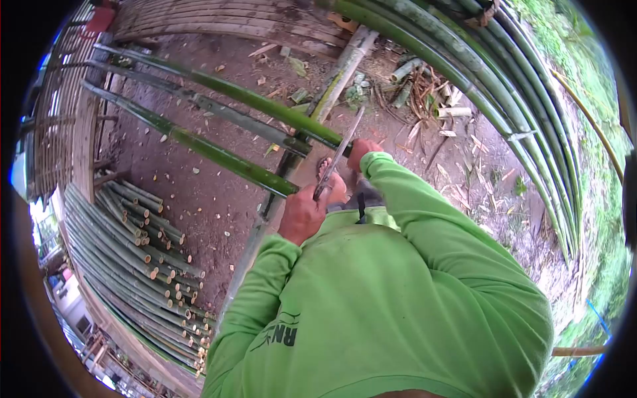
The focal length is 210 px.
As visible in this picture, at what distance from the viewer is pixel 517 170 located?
1173mm

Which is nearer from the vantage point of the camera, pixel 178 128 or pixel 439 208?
pixel 439 208

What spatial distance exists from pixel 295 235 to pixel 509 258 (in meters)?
0.32

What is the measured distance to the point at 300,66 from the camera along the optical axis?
3.324 feet

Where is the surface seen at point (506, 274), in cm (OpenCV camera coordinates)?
(17.8, 7.3, 12.9)

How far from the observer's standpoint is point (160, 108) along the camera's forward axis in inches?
42.65

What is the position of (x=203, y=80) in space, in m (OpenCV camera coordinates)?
(-0.377, -0.374, 0.475)

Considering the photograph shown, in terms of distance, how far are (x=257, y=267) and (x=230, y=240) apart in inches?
45.39

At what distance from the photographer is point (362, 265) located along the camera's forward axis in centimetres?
25.4

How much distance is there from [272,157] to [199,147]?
63.9 centimetres

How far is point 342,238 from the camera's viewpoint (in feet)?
1.09

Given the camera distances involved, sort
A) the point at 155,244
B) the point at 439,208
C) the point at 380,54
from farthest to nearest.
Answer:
the point at 155,244 → the point at 380,54 → the point at 439,208

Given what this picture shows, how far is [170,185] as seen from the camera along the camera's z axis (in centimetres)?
123.8

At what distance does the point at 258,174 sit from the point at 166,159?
47.90 inches

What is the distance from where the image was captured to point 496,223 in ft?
4.25

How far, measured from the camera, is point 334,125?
113.5 cm

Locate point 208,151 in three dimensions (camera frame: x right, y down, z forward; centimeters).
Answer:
(-36.0, -14.9, 55.3)

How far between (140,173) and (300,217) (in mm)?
1792

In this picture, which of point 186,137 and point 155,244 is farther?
point 155,244

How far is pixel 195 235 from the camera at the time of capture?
132.0cm

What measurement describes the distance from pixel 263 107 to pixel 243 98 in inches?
2.85

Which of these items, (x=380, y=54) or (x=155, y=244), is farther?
(x=155, y=244)

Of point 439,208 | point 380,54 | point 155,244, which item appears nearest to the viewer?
point 439,208
